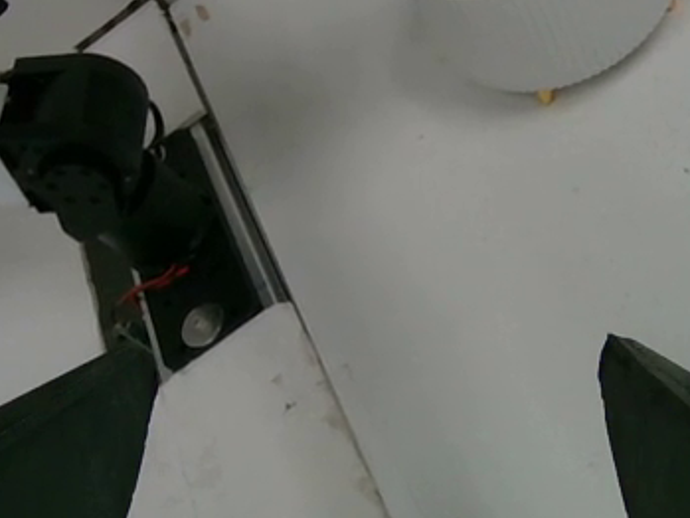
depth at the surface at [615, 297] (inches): 14.4
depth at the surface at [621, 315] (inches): 14.2
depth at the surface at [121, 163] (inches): 17.1
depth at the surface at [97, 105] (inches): 17.0
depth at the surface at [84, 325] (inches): 21.6
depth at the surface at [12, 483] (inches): 3.9
